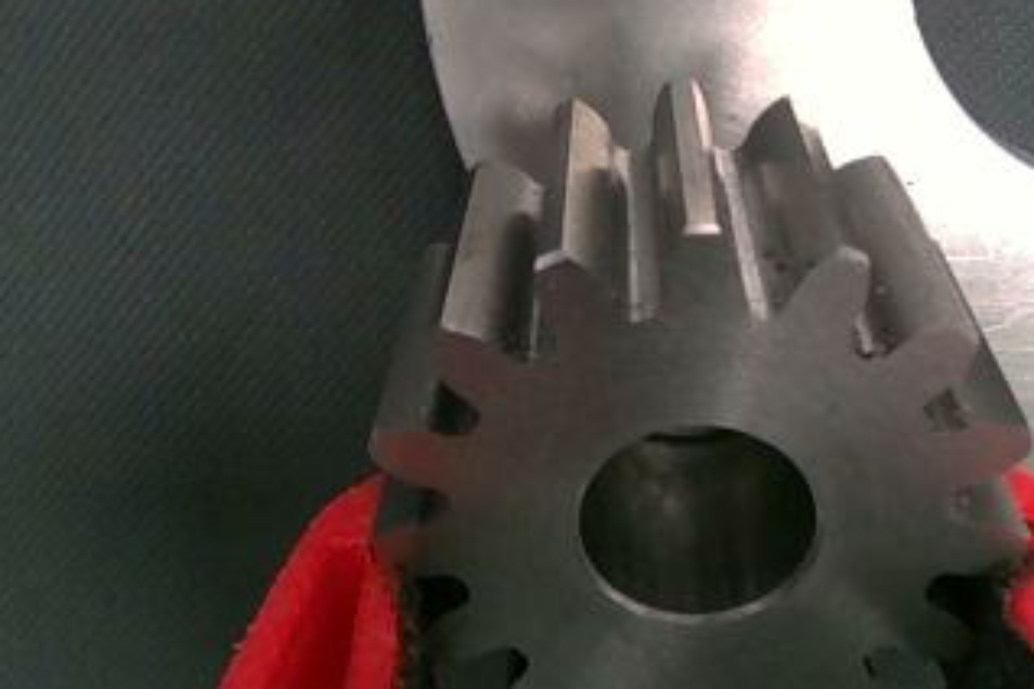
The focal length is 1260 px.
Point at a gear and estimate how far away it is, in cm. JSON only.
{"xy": [729, 479], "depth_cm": 8.9}
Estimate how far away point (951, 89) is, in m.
0.12
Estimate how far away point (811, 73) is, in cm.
11.4
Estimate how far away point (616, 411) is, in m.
0.07
